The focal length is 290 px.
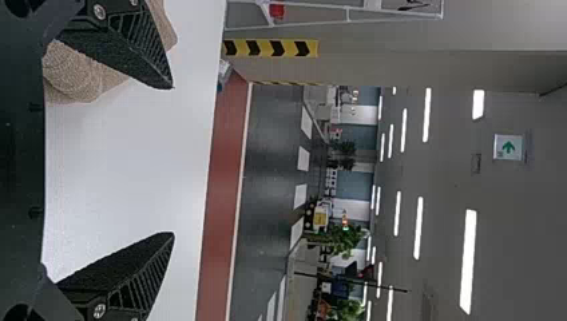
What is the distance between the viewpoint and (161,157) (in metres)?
0.423

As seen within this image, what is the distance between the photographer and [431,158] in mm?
5758

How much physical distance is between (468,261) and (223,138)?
3.349m

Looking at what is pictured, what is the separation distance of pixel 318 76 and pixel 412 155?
5546 mm

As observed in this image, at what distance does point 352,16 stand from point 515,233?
8.223ft

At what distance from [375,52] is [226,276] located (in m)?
2.455

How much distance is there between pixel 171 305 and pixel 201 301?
2194 mm

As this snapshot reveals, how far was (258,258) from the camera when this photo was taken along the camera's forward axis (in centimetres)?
405.2

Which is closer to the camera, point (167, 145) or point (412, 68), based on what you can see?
point (167, 145)

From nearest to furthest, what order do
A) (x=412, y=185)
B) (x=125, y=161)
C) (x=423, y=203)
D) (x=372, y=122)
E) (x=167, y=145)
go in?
(x=125, y=161) < (x=167, y=145) < (x=423, y=203) < (x=412, y=185) < (x=372, y=122)

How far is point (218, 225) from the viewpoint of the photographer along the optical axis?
8.588ft

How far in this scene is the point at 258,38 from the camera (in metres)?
2.195

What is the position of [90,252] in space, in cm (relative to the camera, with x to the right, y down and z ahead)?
(-21.6, 10.2, 31.5)

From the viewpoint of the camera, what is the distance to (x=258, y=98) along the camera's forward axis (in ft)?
11.485

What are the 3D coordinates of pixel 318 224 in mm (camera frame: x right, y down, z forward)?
(936, 1957, 8775)

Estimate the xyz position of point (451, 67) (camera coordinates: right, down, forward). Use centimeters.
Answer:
(123.7, -69.5, 218.2)

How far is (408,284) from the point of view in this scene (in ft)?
21.557

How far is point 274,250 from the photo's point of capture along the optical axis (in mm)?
5058

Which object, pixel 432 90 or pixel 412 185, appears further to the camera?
pixel 412 185

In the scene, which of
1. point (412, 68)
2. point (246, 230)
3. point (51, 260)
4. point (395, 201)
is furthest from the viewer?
point (395, 201)

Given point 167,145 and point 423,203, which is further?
point 423,203

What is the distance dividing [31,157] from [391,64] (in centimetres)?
244.1

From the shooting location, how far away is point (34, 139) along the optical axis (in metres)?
0.101
